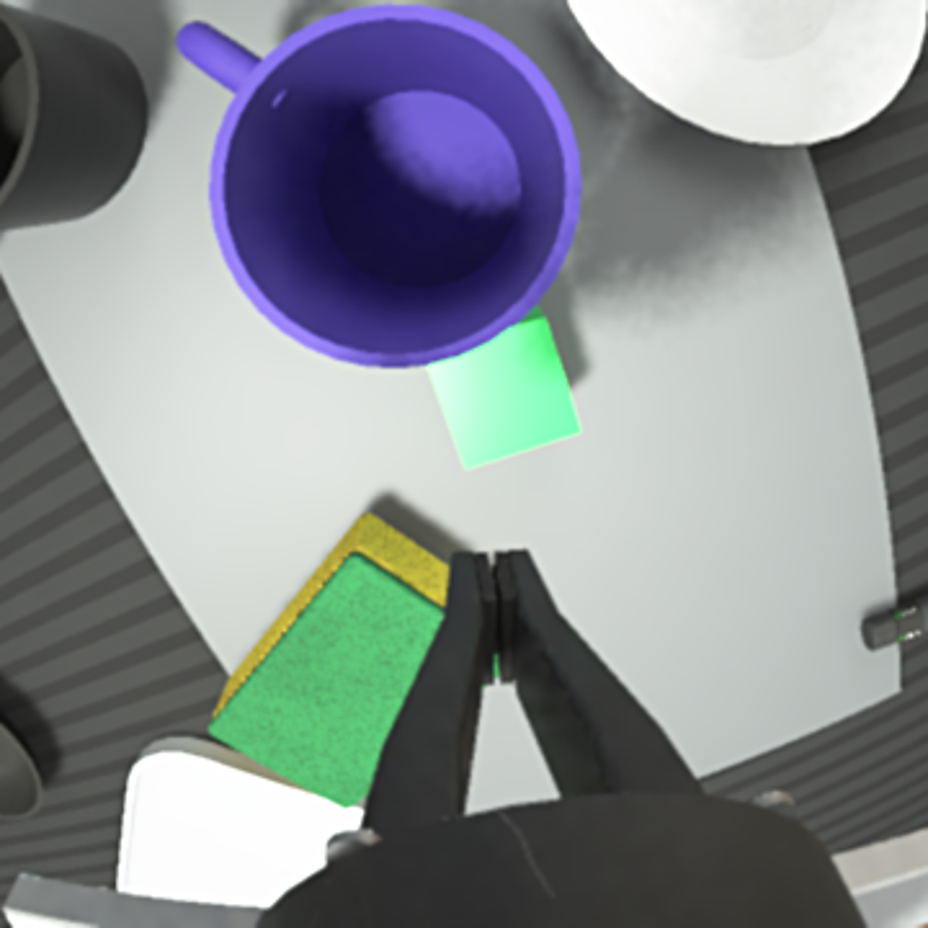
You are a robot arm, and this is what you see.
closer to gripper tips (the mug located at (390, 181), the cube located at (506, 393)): The cube.
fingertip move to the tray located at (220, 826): 12.5 cm to the left, 23.9 cm down and 14.5 cm forward.
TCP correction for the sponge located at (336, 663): 4.5 cm to the left and 9.2 cm down.
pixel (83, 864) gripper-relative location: 23.8 cm to the left, 31.1 cm down and 15.5 cm forward.
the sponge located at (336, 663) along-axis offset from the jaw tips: 10.3 cm.
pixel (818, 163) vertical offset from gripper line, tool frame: 9.4 cm up.
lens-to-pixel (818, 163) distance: 22.2 cm.
